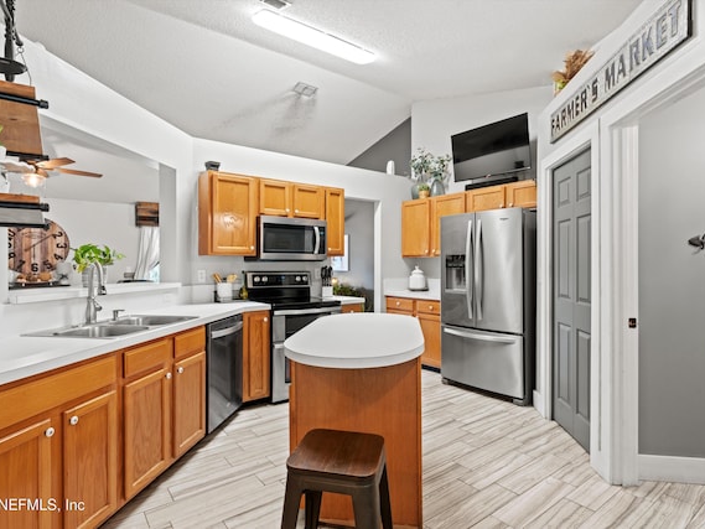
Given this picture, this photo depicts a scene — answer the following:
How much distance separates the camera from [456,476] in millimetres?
2376

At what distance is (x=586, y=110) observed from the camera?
2.58 m

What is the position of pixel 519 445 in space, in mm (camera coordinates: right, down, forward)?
(1136, 1231, 2795)

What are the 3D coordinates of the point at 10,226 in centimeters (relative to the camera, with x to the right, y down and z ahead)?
(-156, -18, 183)

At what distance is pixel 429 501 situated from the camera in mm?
2128

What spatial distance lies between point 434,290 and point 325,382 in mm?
3647

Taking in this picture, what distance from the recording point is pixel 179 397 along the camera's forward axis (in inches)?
95.5

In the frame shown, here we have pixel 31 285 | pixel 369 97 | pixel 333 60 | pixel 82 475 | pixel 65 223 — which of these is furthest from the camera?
pixel 65 223

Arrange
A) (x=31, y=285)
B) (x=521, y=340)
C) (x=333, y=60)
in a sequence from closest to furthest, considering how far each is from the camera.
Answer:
(x=31, y=285) → (x=521, y=340) → (x=333, y=60)

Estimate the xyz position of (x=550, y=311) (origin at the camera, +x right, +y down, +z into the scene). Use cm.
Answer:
(157, 37, 327)

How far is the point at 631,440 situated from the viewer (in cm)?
230

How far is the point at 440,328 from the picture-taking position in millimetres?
4435

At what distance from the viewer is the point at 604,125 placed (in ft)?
7.67

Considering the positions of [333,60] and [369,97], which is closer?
[333,60]

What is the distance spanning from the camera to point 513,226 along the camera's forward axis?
11.8ft

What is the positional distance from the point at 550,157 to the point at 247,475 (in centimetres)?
310

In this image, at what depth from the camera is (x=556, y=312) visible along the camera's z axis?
3.18m

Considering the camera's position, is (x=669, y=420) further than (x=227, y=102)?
No

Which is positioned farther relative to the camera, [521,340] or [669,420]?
[521,340]

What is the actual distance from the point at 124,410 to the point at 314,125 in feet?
14.6

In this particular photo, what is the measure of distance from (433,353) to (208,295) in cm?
252

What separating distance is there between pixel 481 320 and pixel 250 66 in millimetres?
3408

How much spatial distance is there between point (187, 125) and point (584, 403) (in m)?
4.75
